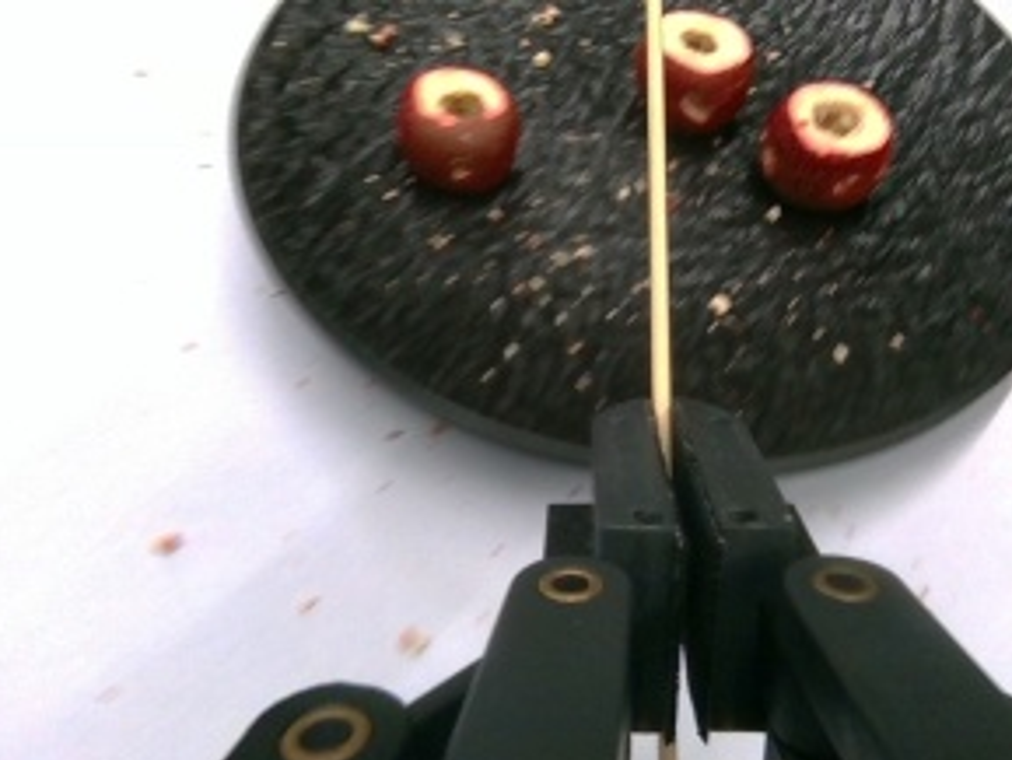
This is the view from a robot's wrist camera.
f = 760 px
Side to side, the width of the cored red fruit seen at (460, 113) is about 1.1 inches.
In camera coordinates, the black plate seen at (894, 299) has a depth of 7.0 inches.
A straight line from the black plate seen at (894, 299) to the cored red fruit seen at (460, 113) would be 4.4 inches long.
